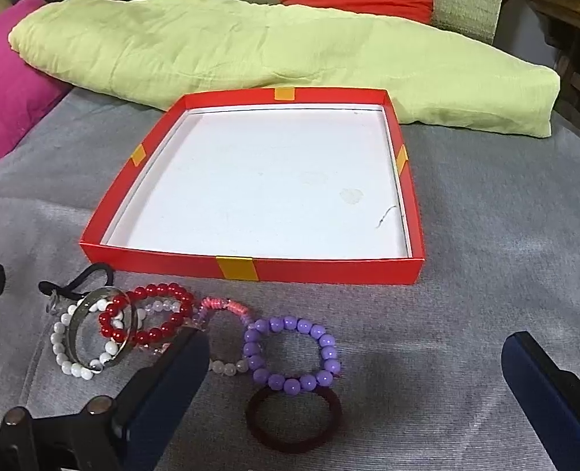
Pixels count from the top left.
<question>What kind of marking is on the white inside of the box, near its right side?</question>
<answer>A short dark squiggly line</answer>
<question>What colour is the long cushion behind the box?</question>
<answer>Light yellow-green</answer>
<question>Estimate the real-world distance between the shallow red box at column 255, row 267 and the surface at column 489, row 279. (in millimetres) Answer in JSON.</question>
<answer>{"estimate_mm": 176}</answer>
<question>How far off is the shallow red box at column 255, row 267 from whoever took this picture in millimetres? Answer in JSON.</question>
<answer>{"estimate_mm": 234}</answer>
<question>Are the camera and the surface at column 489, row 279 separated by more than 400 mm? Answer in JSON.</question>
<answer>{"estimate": false}</answer>
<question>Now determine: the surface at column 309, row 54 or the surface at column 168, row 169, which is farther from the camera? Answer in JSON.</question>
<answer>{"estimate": "surface at column 309, row 54"}</answer>
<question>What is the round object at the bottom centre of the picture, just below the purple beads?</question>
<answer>It is a dark reddish-brown band, like a hair tie or bracelet.</answer>
